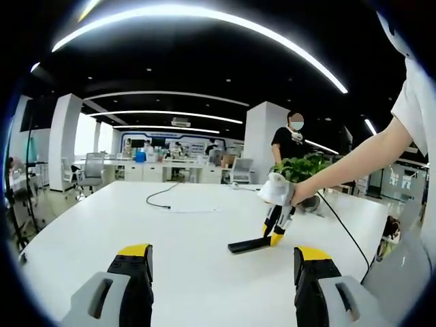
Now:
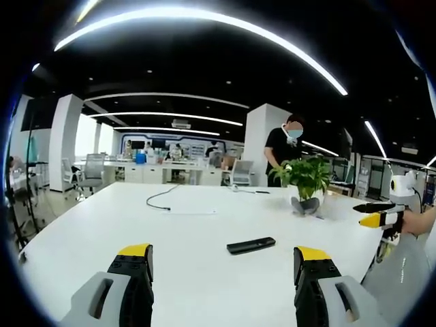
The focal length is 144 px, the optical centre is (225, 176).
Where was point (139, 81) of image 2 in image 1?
[139, 79]
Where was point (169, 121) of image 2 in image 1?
[169, 119]
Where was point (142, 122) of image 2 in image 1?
[142, 121]
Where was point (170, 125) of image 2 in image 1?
[170, 123]
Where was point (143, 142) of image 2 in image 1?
[143, 141]
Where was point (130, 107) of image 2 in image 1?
[130, 106]
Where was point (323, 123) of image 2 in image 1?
[324, 121]
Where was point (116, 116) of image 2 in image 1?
[115, 115]
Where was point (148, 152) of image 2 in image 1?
[148, 150]
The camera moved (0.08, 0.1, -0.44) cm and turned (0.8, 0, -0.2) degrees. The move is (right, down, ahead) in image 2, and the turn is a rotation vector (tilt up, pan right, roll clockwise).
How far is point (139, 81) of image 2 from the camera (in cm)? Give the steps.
Match in image 1: (139, 79)
Lens distortion: too large to triangulate
Depth ~ 212.6 cm
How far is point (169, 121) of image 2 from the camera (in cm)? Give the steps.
Match in image 1: (169, 119)
Lens distortion: too large to triangulate
Depth ~ 463.6 cm
